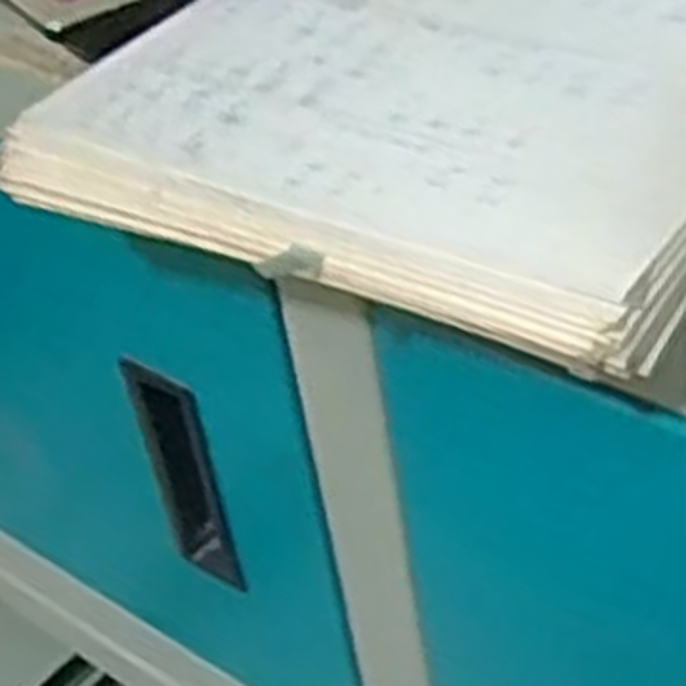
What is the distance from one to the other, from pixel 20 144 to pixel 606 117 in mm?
171

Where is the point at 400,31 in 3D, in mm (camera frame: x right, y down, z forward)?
(18, -100, 455)

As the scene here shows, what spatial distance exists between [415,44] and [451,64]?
0.02 metres

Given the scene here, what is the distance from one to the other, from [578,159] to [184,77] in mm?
130

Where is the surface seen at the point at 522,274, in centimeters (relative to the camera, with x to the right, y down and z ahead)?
(4.5, -1.7, 35.4)

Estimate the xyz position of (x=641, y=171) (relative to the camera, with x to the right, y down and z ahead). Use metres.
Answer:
(0.080, -0.046, 0.380)

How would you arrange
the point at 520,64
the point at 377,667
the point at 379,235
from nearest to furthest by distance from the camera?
the point at 379,235
the point at 520,64
the point at 377,667

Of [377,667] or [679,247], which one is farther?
[377,667]

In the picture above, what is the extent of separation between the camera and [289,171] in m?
0.40

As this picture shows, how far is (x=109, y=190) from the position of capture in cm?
40.7

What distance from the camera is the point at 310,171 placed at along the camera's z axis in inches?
15.52

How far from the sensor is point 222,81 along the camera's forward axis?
0.44m

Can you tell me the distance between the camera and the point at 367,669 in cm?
60.1

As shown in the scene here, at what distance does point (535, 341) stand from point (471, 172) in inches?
2.64

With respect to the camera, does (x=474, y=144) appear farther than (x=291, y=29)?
No

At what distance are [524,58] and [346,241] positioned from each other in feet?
0.34

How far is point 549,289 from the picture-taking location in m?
0.35

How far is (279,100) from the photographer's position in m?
0.43

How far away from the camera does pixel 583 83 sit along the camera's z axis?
1.376ft

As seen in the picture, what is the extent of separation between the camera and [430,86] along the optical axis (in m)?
0.42

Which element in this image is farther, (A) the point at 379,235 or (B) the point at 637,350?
(A) the point at 379,235

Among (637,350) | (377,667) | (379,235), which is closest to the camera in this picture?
(637,350)

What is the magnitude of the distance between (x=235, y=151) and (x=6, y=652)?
765mm
